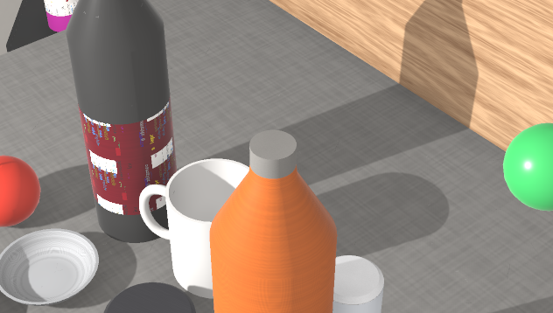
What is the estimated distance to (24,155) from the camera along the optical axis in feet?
3.540

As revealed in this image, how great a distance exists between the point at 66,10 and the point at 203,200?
114.8 centimetres

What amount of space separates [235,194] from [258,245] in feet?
0.126

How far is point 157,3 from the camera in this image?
4.375 feet

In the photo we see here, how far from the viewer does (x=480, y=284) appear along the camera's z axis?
0.929 meters

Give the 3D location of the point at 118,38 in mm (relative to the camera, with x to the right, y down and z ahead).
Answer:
(-137, -103, 820)

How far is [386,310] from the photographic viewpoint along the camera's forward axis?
2.964ft

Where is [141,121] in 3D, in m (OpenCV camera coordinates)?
(-0.125, -0.033, 0.876)

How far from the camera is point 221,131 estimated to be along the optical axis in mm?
1112

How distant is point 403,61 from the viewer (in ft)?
3.808

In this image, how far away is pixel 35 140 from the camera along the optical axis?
1.100 metres

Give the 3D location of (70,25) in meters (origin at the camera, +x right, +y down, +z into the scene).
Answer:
(-0.183, -0.116, 0.840)

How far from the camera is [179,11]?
1.315m

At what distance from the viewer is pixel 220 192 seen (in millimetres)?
943
